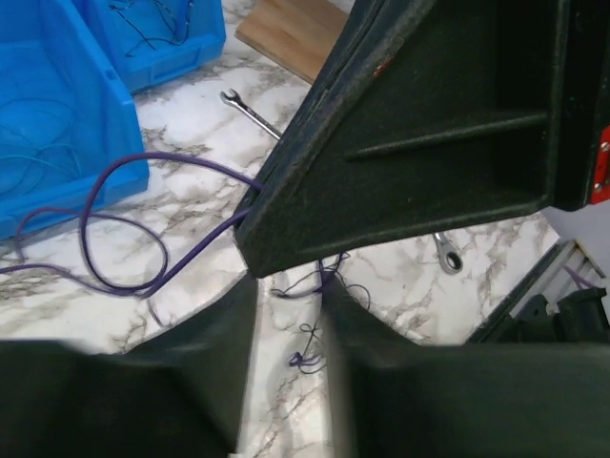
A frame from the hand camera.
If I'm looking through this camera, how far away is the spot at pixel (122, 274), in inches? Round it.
Roughly 14 in

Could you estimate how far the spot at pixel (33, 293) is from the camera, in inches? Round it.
Roughly 12 in

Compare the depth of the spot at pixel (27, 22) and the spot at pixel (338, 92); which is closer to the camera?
The spot at pixel (338, 92)

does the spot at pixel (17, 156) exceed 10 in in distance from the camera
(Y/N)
Y

